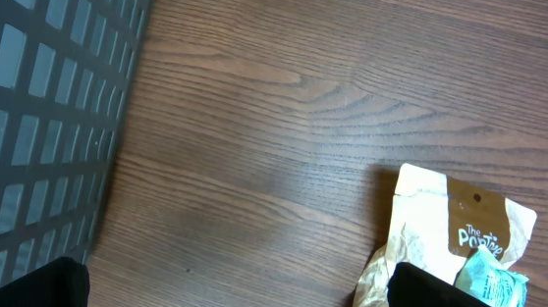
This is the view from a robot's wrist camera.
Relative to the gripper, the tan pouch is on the right.
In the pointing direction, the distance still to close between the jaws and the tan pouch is 141 mm.
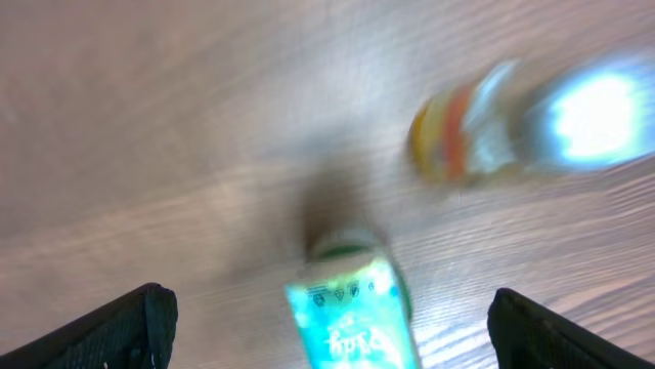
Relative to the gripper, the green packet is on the right.
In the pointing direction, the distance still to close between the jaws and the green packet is 51 mm.
